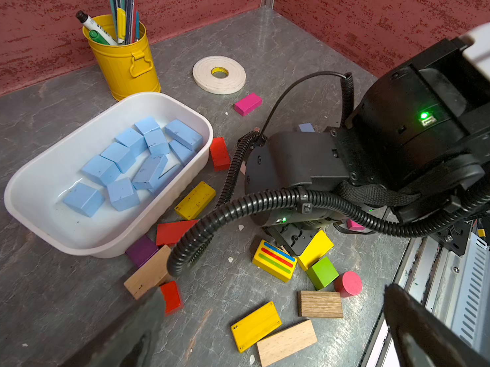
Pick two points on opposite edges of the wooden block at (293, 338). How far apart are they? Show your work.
Real size ≈ 7.4 cm
Edge pixels: (259, 355), (313, 329)
Apparent size = √((313 − 259)² + (355 − 329)²) = 60 px
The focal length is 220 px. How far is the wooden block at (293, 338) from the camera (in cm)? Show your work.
Distance = focal length × real size ÷ apparent size = 220 × 7.4 ÷ 60 = 27.1 cm
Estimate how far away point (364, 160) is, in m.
0.17
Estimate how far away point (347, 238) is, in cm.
38.1
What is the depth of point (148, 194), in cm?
35.5
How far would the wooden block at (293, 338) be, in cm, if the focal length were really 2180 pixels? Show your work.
Distance = focal length × real size ÷ apparent size = 2180 × 7.4 ÷ 60 = 268.9 cm
